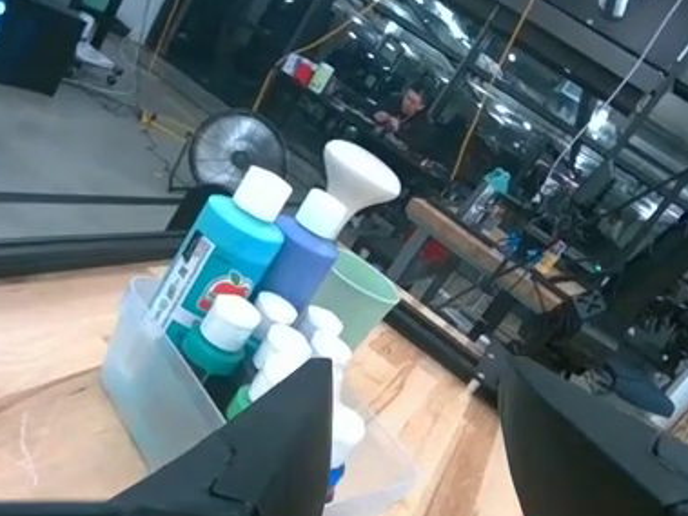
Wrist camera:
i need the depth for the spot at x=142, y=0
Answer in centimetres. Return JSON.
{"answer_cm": 452}
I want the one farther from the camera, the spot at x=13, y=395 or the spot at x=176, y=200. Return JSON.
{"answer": "spot at x=176, y=200"}
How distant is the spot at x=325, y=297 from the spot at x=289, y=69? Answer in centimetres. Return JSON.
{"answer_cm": 433}
